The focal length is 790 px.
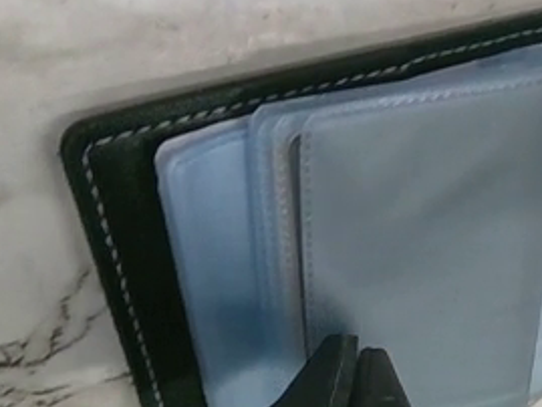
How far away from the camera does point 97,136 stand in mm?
125

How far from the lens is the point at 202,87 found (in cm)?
13.1

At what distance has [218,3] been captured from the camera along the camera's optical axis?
12.6 centimetres

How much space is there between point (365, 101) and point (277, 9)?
0.020 meters

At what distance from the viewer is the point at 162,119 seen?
12.6cm

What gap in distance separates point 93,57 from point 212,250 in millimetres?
35

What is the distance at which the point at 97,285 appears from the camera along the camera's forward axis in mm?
142

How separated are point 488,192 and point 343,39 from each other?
3.9cm

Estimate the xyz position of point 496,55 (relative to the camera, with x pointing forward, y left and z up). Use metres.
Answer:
(0.142, -0.041, 0.027)

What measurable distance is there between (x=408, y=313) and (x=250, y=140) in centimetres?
4.9

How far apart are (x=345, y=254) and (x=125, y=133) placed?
0.139 ft

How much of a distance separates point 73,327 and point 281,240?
0.041 m

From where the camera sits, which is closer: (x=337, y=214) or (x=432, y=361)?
(x=337, y=214)

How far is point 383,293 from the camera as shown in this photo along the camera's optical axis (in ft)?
0.480

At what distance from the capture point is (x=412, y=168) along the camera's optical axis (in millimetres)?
135

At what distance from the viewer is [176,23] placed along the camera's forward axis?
125 mm

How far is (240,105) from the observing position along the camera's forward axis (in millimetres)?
129

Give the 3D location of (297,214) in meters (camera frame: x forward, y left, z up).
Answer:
(0.134, -0.005, -0.002)

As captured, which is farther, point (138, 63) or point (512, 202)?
point (512, 202)

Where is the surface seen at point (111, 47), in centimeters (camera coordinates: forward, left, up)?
(12.4, 2.3, 2.3)
